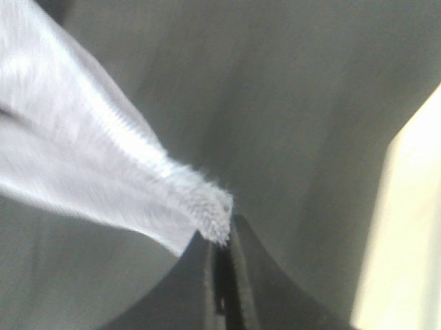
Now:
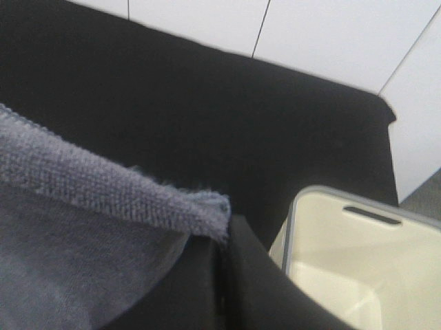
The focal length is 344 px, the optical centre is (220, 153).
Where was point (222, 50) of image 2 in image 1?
out of view
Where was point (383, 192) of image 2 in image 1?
out of view
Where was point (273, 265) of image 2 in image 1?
on the gripper
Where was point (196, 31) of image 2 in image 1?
out of view
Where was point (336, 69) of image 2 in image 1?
out of view
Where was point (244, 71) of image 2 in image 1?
out of view
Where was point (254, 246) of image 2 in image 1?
on the gripper
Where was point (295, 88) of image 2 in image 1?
out of view
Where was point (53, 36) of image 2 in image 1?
out of view
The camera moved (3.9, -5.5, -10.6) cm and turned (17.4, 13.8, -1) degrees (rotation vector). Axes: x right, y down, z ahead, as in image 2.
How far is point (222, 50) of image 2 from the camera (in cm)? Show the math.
Match in image 1: out of view, so can't triangulate
Estimated depth ≈ 92.1 cm
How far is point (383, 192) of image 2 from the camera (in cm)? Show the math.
Match in image 1: out of view, so can't triangulate
Estimated depth ≈ 72.7 cm
